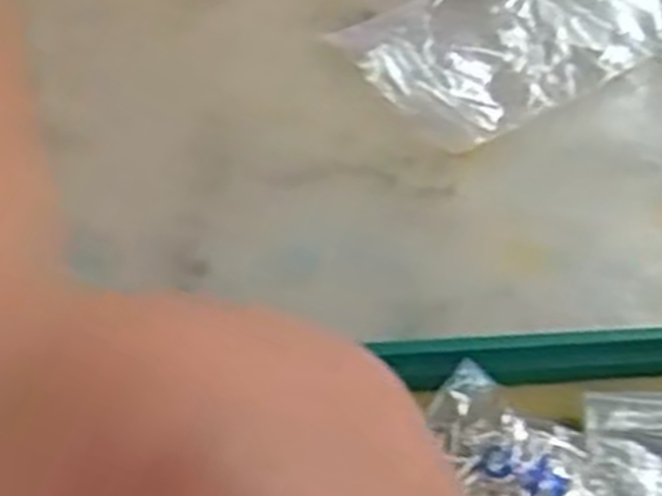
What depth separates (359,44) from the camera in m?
0.330

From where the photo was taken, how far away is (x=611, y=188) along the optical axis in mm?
315

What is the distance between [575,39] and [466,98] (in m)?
0.050

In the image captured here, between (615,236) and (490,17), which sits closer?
(615,236)

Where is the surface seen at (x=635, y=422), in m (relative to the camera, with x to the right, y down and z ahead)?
(0.063, 0.036, 0.233)

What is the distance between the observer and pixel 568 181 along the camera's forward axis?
0.312 m

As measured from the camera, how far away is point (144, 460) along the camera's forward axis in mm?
92

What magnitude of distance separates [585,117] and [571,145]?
0.039 ft

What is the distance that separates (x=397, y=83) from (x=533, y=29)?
0.054m

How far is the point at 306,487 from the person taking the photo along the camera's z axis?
0.089 metres

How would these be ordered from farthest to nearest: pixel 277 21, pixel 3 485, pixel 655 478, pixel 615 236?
pixel 277 21 → pixel 615 236 → pixel 655 478 → pixel 3 485

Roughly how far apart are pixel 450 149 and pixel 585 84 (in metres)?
0.052

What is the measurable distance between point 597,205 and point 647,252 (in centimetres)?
1.9

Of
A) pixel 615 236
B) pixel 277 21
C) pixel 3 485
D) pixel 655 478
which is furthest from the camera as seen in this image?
pixel 277 21

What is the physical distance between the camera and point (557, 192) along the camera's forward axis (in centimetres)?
30.8

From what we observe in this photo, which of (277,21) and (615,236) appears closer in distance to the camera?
(615,236)

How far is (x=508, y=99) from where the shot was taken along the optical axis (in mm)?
324

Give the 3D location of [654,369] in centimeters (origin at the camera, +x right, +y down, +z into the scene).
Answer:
(7.1, 2.7, 24.7)

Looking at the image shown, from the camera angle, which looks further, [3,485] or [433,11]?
[433,11]

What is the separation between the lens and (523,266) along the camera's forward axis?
0.953 feet

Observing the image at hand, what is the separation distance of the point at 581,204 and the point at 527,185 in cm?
1.6

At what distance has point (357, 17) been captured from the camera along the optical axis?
344 mm

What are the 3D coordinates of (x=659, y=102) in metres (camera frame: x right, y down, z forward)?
(0.099, -0.044, 0.340)
